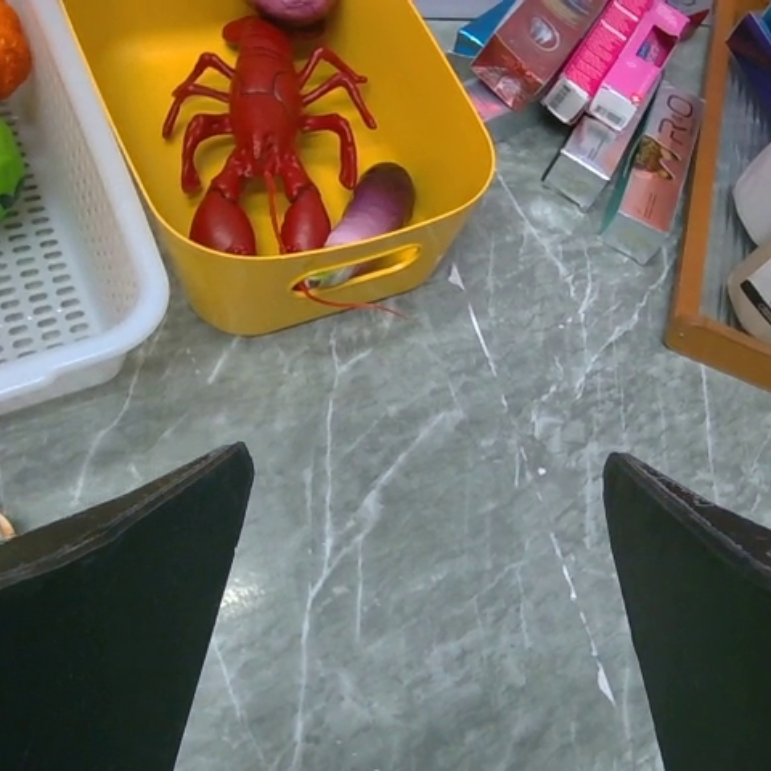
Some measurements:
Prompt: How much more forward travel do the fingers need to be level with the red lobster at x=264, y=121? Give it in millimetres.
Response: 324

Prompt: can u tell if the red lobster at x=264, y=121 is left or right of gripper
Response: left

